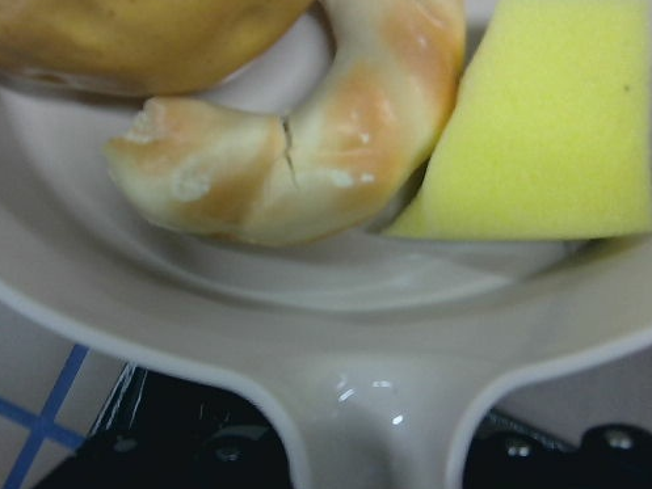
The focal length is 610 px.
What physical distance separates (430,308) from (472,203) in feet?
0.104

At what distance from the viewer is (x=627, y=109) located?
0.463 feet

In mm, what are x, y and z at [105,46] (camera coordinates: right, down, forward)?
(-50, -45, 139)

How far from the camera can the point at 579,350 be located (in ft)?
0.419

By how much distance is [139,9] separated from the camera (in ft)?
0.438

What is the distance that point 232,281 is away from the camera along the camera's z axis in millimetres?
165

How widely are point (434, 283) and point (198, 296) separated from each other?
63mm

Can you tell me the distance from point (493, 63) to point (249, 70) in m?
0.070

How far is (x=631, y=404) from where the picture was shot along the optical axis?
364 millimetres

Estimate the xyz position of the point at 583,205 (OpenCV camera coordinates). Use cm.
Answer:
(5.8, -0.9, 14.0)

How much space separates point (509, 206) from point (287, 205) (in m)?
0.052

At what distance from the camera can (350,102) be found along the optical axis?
0.143 metres

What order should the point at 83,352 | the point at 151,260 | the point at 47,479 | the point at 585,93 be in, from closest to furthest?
the point at 47,479, the point at 585,93, the point at 151,260, the point at 83,352

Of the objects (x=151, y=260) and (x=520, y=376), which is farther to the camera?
(x=151, y=260)

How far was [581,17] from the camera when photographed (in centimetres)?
14.5

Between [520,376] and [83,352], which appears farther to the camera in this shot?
[83,352]

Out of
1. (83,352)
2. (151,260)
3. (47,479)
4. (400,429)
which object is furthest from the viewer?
(83,352)

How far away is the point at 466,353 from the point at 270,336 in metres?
0.044

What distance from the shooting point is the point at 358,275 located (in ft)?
0.545

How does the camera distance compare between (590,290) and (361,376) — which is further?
(590,290)

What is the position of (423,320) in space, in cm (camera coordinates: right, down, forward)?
(2.4, 1.9, 15.5)

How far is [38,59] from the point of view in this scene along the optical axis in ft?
0.479

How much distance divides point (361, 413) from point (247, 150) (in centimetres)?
6.5
